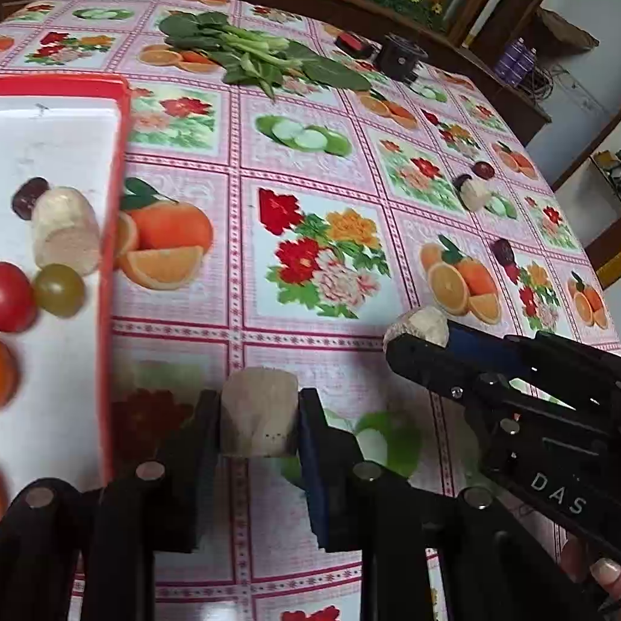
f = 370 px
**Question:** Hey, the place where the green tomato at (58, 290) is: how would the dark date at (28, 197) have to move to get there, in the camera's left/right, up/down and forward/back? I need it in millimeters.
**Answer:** right: 36, down: 52, back: 20

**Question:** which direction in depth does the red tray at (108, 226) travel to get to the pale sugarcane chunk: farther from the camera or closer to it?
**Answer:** closer

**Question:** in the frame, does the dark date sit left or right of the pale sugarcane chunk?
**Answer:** left

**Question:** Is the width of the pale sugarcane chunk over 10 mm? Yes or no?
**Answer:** yes

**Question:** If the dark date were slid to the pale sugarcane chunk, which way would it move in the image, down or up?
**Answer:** down

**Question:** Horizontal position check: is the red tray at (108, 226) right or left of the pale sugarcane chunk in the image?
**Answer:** left

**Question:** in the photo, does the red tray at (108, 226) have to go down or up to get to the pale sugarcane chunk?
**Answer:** down

